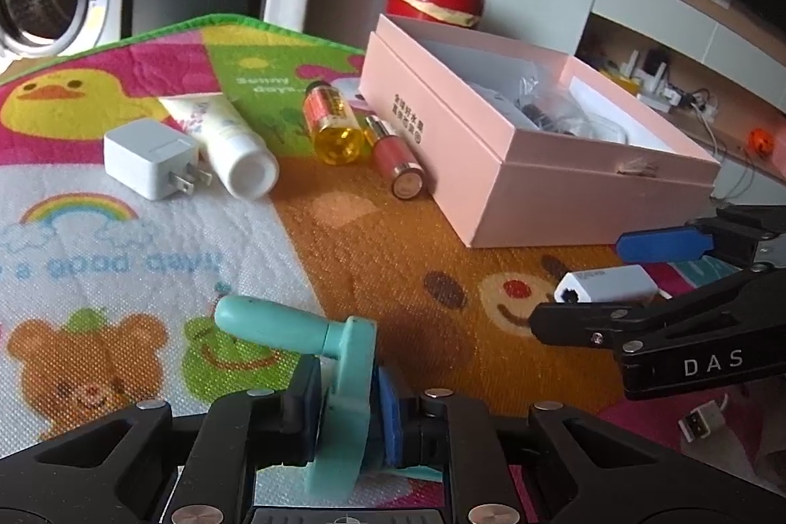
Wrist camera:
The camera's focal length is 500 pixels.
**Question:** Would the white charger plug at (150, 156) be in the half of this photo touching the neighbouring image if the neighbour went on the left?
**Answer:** yes

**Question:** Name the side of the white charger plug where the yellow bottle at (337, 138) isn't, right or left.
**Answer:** left

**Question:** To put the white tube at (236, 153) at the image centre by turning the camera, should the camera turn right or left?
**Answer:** left

